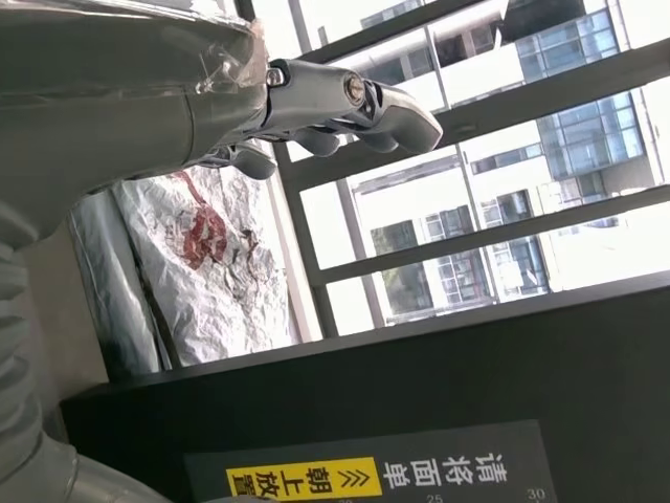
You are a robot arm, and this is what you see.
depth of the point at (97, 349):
346 mm
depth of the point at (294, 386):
251 mm
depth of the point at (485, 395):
219 mm
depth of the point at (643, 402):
199 mm
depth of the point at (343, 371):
242 mm
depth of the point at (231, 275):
449 mm
